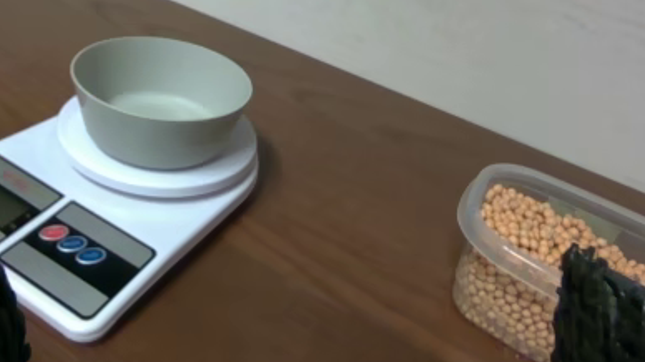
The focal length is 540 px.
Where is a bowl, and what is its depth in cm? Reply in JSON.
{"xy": [162, 92], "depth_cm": 41.5}
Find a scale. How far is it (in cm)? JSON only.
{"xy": [88, 221], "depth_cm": 32.1}
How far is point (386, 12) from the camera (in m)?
0.62
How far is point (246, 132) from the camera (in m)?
0.41
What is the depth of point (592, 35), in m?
0.54
